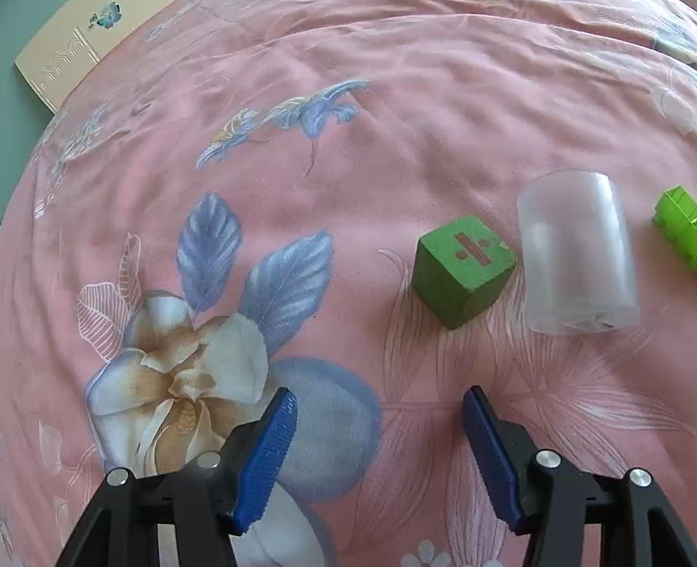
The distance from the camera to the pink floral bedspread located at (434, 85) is 7.8 in.
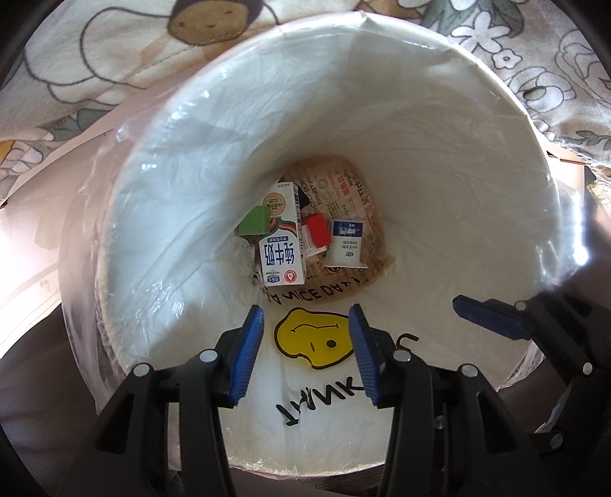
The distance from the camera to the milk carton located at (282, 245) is 10.5 in.
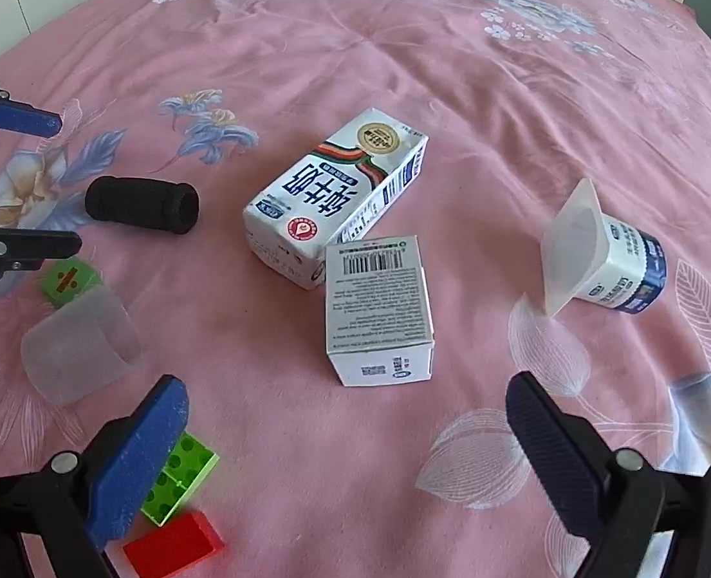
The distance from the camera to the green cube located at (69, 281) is 7.3 in.
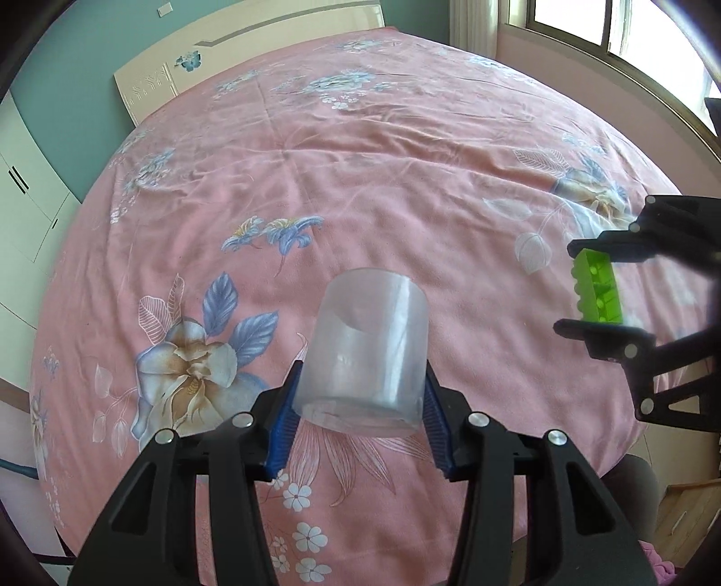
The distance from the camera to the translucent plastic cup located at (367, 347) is 3.5 in.
